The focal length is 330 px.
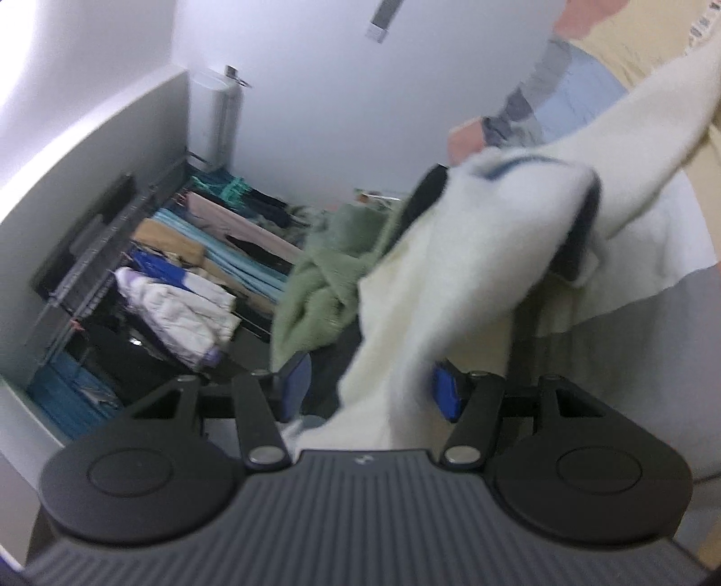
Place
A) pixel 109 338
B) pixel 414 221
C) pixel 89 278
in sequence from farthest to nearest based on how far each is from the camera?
pixel 89 278
pixel 109 338
pixel 414 221

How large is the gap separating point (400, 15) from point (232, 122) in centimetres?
150.6

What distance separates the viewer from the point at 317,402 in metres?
0.713

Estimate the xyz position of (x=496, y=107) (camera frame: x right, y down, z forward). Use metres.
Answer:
(0.731, -0.956, 1.567)

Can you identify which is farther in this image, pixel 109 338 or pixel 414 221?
pixel 109 338

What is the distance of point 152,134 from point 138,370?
5.460ft

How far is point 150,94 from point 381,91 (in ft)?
5.058

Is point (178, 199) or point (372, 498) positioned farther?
point (178, 199)

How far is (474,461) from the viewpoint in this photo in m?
0.054

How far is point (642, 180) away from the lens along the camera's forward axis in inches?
6.67

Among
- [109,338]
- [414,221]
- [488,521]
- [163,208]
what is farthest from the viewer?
[163,208]

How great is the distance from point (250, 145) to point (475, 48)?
70.36 inches

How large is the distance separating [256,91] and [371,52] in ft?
2.916

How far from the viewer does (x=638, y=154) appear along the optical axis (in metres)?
0.174

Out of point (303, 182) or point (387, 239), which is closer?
point (387, 239)

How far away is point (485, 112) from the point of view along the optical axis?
1.614m

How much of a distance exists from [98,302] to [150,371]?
0.694m

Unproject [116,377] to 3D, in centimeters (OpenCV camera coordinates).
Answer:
(-121.9, 48.7, 124.1)

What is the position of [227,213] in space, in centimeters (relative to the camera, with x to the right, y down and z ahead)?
(-81.6, -38.8, 182.5)

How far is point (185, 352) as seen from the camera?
4.813 feet

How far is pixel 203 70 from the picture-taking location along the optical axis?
6.256 ft

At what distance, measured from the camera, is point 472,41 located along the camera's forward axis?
1333 millimetres

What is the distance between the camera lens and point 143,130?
5.779 feet
